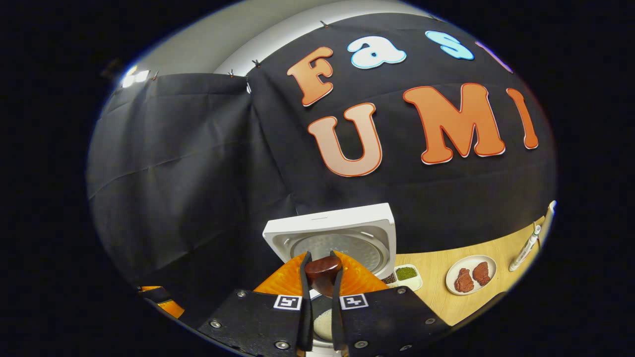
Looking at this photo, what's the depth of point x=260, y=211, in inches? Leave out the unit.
28.3

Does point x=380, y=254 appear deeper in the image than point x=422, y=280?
nope

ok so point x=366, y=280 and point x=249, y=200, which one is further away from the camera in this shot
point x=249, y=200

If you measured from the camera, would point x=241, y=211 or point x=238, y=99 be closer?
point x=241, y=211

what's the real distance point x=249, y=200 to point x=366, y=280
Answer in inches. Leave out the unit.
27.5

